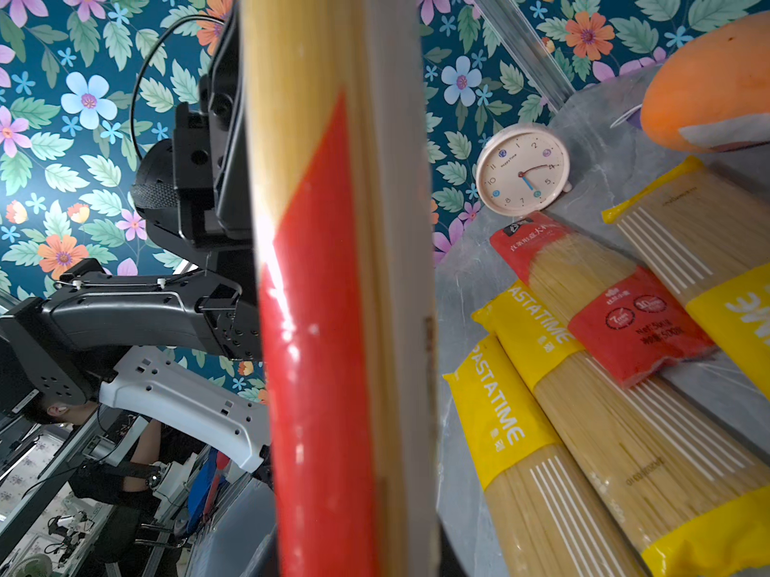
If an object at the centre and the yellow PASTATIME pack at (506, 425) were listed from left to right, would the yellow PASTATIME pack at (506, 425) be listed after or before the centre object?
after
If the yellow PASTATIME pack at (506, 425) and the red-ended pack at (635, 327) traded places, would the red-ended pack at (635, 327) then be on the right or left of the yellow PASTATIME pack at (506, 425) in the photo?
left
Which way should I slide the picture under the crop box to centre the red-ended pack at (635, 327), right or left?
left
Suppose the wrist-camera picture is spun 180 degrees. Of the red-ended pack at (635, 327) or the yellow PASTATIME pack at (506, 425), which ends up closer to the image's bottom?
the red-ended pack
